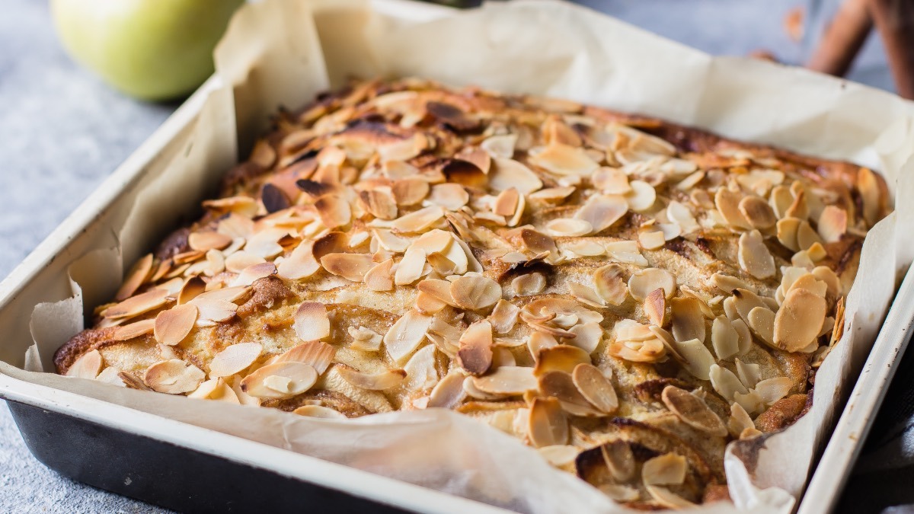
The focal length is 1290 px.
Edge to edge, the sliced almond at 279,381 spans 1 centimetre.
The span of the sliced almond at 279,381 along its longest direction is 2 centimetres.
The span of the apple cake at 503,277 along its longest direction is 21 centimetres.
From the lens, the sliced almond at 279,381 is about 36 centimetres away.
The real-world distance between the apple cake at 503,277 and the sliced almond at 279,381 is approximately 7 centimetres.
